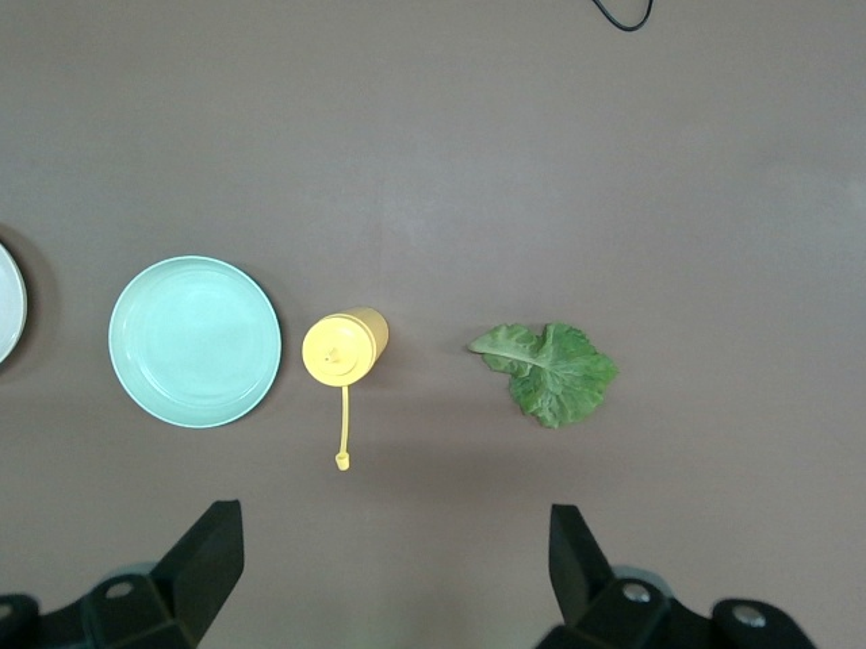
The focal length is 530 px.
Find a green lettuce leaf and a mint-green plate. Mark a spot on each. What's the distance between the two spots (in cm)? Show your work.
Green lettuce leaf: at (560, 379), depth ≈ 60.8 cm
Mint-green plate: at (194, 330), depth ≈ 61.3 cm
Difference in the image plane ≈ 43.3 cm
Depth difference = 61.3 − 60.8 = 0.5 cm
Straight-line distance = √(difference in the image plane² + depth difference²) = √(43.3² + 0.5²) = 43.3 cm
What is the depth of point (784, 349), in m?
0.62
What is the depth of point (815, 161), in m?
0.60
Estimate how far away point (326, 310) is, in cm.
61.8
